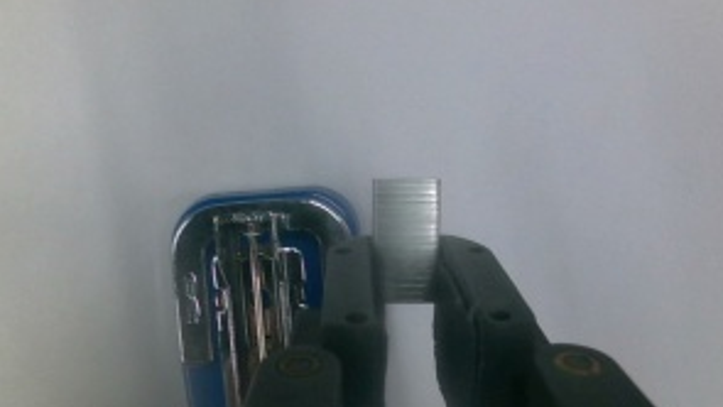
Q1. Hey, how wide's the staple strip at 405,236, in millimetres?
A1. Somewhere near 13 millimetres.

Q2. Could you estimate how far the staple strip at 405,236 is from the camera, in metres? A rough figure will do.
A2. It's 0.11 metres away.

